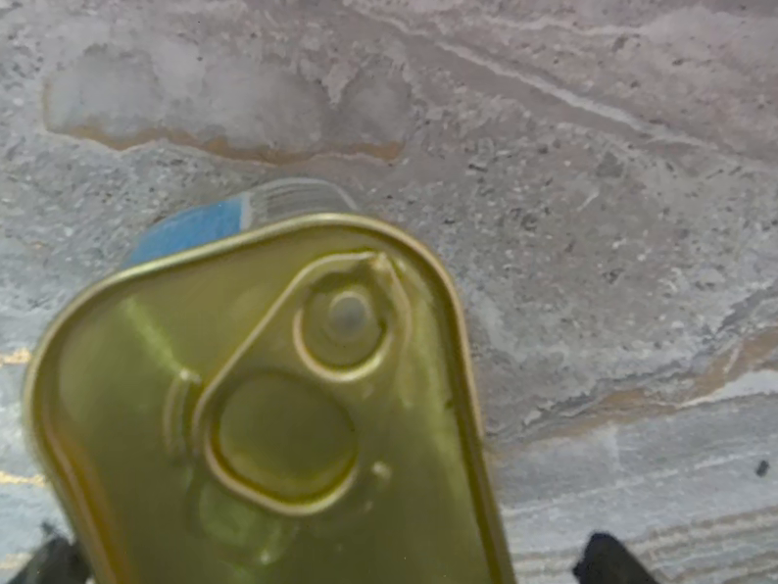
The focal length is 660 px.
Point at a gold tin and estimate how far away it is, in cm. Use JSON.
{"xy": [247, 394], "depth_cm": 8.4}
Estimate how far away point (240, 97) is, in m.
0.12
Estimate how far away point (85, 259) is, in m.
0.13
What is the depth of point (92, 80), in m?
0.12
